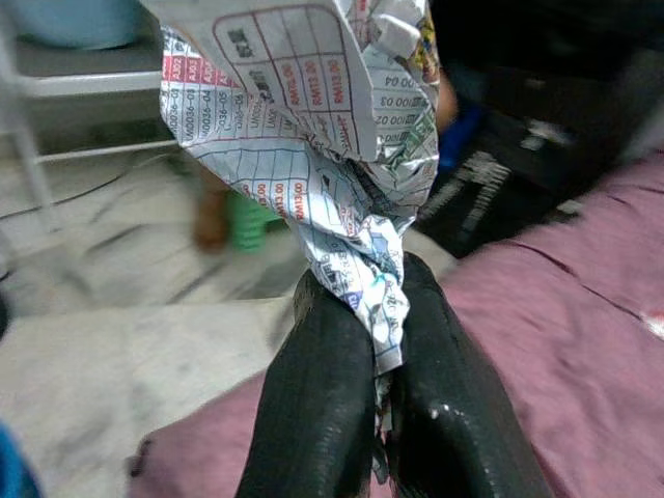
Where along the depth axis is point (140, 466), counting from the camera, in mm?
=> 361 millimetres
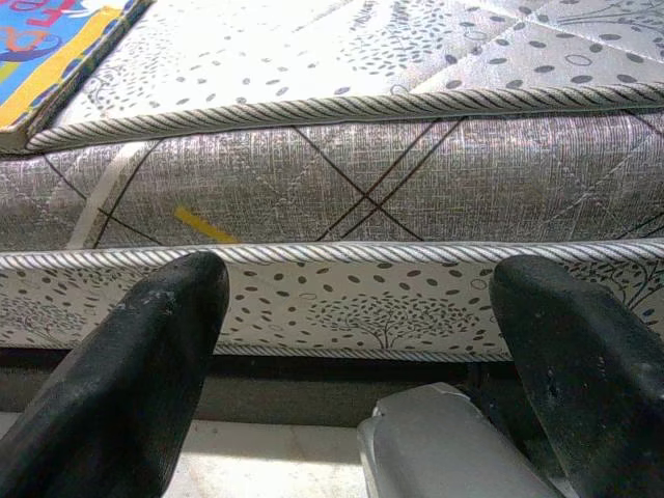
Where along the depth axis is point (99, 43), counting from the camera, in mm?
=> 264 millimetres
